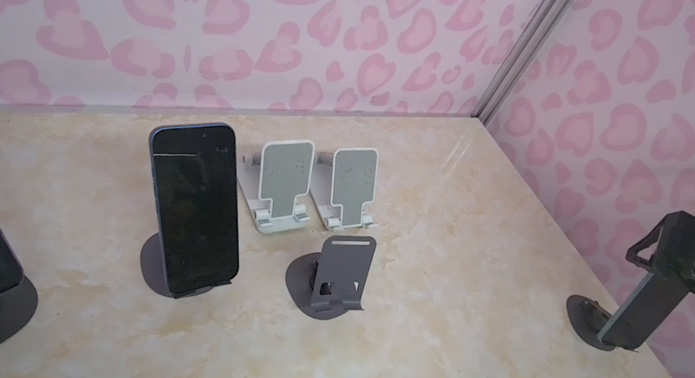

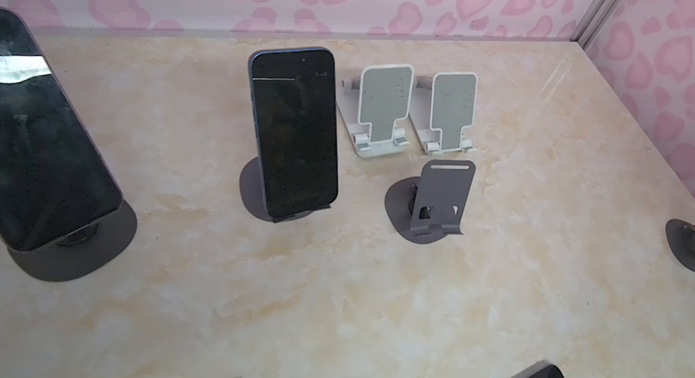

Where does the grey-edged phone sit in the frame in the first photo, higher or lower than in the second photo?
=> lower
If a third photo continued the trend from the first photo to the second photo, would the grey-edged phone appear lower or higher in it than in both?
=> higher
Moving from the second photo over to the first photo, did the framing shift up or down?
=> up
